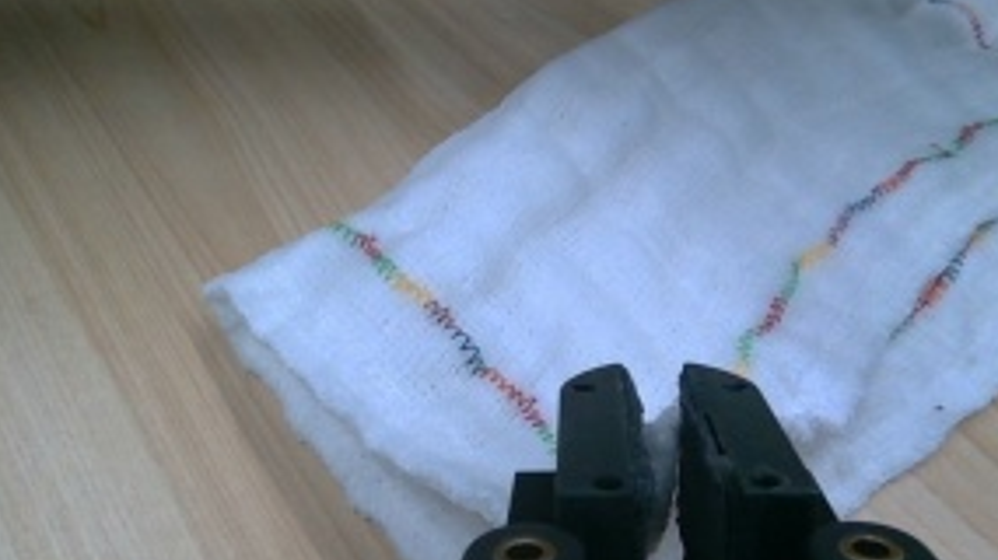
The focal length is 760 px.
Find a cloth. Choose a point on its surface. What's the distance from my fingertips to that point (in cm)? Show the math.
Where the fingertips would meet: pixel (650, 418), depth: about 11.2 cm
Cloth: pixel (775, 194), depth: about 20.3 cm
Forward = object depth - fingertip depth = 20.3 - 11.2 = 9.1 cm
Right of the fingertips: about 4.1 cm
Down from the fingertips: about -5.5 cm
Total distance = sqrt(forward^2 + right^2 + down^2) = sqrt(9.1^2 + 4.1^2 + (-5.5)^2) = 11.4 cm
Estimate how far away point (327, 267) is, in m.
0.168
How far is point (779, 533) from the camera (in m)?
0.075
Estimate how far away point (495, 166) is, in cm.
18.6
